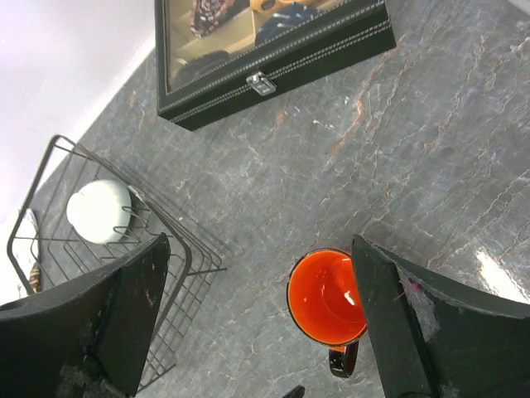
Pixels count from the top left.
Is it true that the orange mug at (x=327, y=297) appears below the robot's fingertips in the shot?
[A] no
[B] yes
[B] yes
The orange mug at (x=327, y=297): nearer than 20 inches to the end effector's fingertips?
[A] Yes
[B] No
[A] Yes
